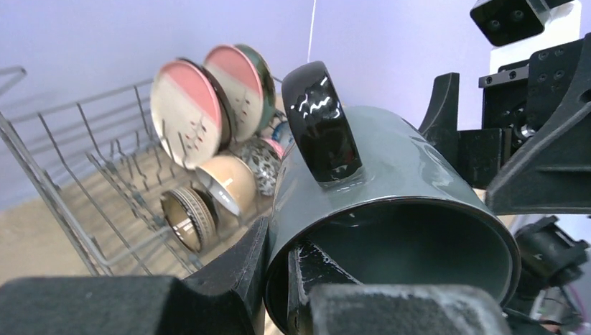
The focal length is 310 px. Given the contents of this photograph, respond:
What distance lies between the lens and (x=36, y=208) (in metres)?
0.580

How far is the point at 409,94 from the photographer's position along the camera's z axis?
0.830m

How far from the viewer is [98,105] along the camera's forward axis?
0.639 m

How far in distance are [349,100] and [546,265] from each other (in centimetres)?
67.7

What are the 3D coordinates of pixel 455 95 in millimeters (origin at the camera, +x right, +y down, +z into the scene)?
(140, -63, 269)

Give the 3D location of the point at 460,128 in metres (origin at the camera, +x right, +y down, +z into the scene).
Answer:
(0.413, -0.098, 0.765)

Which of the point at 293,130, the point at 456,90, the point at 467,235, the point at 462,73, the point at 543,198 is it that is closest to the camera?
the point at 293,130

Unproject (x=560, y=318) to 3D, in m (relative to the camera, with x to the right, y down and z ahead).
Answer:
(0.433, 0.247, 0.494)

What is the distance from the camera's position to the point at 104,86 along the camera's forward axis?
62.7 centimetres

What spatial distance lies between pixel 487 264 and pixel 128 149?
765mm

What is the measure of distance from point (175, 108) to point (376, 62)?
21.83 inches

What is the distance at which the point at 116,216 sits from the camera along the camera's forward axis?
58.1 cm

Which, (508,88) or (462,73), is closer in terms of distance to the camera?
(508,88)

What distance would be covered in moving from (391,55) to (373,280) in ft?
2.584

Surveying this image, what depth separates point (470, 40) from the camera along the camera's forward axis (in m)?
0.671

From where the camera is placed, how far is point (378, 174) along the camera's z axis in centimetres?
9.7

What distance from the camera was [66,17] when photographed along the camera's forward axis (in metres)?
0.521

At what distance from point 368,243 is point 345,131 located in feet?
0.308

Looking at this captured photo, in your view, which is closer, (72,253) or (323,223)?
(323,223)

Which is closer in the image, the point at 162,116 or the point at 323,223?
the point at 323,223

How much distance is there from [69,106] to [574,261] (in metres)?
0.888

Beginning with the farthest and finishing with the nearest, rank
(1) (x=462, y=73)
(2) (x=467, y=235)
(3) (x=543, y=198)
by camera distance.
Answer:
(1) (x=462, y=73)
(3) (x=543, y=198)
(2) (x=467, y=235)

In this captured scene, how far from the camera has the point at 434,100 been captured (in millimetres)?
277
